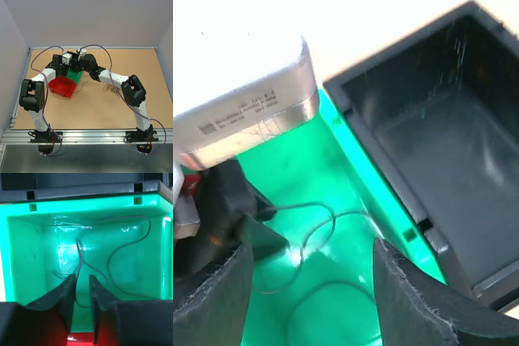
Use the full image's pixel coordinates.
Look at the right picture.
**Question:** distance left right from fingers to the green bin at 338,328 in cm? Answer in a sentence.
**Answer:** The lateral shift required before the jaws line up with the green bin at 338,328 is 1.5 centimeters right.

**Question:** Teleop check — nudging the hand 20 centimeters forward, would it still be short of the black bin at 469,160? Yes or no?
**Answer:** No

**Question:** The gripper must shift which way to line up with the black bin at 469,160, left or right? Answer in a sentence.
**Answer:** The lateral correction needed for the black bin at 469,160 is to the right.

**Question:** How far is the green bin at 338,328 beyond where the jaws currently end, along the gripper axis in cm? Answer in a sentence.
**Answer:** The fingertips would come level with the green bin at 338,328 after a forward move of 2.3 centimeters.

